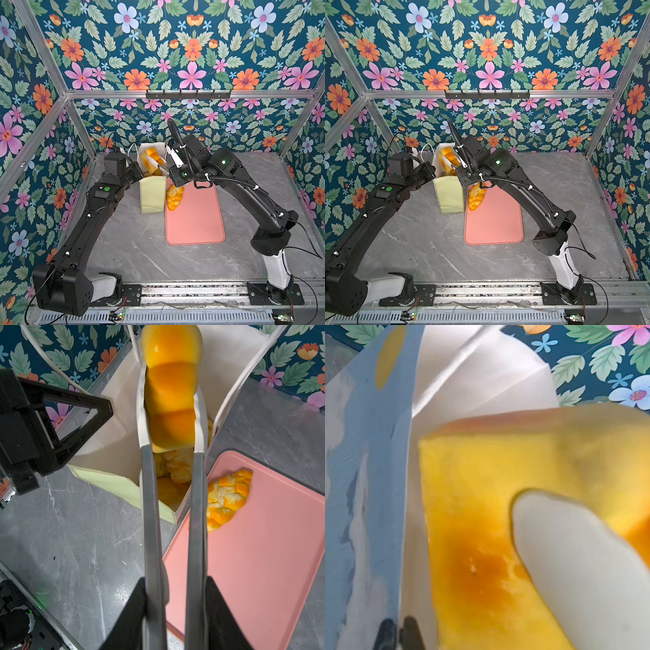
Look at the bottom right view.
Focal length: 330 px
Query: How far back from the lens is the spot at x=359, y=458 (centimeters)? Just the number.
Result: 12.6
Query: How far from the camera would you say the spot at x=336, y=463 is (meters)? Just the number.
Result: 0.141
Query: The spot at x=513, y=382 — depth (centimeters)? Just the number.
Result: 21.9
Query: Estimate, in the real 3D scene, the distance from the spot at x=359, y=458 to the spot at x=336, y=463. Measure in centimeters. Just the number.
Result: 2.4
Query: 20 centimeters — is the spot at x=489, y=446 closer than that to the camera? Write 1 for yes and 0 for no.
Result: 1
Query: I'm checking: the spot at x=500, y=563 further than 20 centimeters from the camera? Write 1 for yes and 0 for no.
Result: 0
